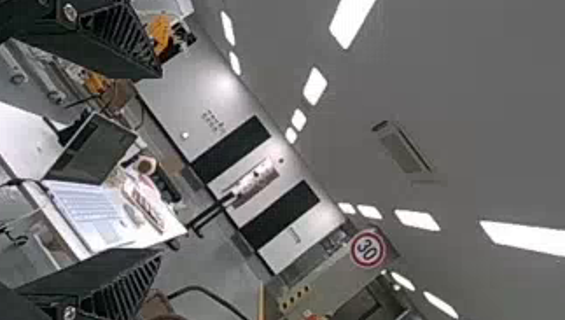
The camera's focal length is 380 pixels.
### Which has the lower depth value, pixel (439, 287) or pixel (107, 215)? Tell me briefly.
Pixel (107, 215), by the look of it.

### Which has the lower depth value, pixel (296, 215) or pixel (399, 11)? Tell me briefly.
Closer: pixel (399, 11)

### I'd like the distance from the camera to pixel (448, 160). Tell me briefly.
357 centimetres, roughly.

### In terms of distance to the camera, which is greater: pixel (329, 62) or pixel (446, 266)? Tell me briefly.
pixel (446, 266)

